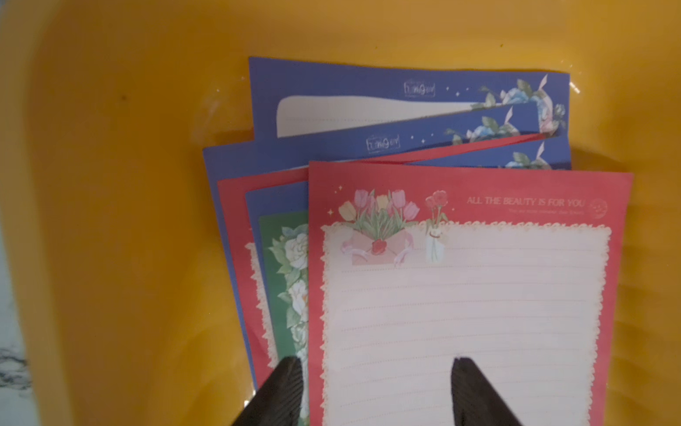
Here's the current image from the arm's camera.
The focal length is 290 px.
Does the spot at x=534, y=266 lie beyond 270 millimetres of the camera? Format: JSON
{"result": false}
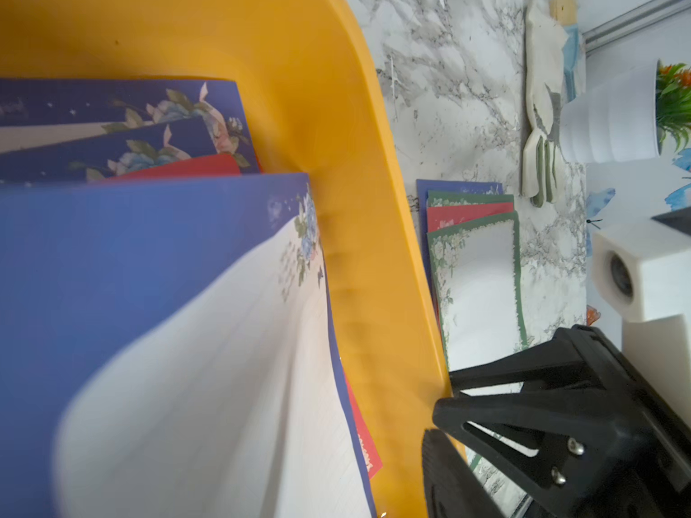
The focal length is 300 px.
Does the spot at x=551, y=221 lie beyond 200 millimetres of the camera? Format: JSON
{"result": true}
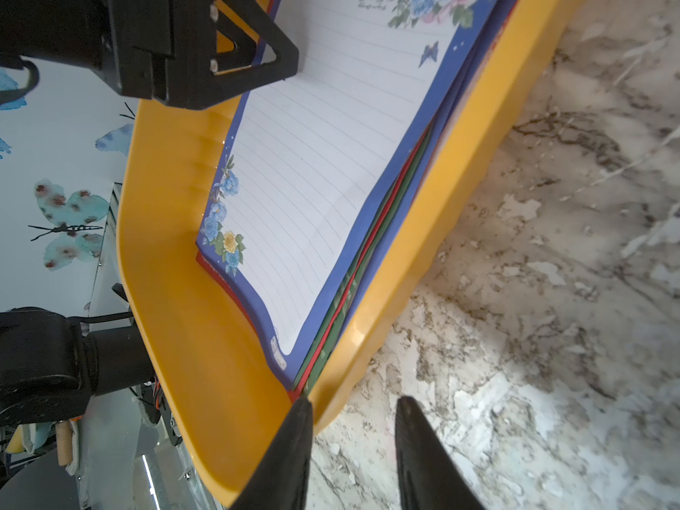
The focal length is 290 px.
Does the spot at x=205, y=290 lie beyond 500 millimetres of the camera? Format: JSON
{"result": false}
